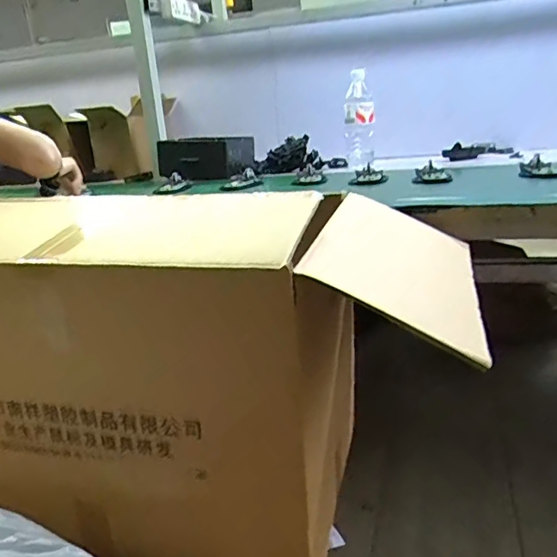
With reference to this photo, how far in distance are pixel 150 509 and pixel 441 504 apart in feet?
2.79

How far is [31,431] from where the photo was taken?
0.60 m

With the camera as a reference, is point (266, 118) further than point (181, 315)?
Yes

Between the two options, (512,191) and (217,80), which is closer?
(512,191)

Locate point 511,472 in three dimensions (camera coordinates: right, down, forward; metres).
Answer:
(0.540, 0.448, 1.227)

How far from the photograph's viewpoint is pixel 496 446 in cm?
126.9

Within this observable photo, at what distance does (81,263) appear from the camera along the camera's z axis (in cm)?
51.4

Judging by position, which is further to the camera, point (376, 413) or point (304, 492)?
point (376, 413)

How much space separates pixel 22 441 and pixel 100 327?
194 mm

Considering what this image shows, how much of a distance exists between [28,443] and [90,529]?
127 millimetres

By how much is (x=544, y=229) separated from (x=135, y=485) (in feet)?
2.10

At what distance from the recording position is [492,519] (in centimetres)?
115.8

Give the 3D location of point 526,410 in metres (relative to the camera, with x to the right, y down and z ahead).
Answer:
(0.635, 0.338, 1.358)

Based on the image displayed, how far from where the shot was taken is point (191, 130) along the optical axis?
1612 mm

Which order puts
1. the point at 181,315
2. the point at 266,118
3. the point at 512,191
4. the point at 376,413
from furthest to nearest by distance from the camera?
the point at 266,118
the point at 376,413
the point at 512,191
the point at 181,315

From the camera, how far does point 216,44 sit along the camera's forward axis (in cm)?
153.4

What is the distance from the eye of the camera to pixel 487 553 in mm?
1078

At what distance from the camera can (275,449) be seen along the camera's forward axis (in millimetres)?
525

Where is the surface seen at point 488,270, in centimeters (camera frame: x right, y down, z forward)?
(41.8, -1.6, 105.4)

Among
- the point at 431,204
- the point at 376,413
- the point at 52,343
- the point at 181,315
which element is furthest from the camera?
the point at 376,413

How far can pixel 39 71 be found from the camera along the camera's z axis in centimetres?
151.9

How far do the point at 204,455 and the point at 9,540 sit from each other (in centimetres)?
18.2

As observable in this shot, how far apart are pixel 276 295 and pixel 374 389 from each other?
3.037ft
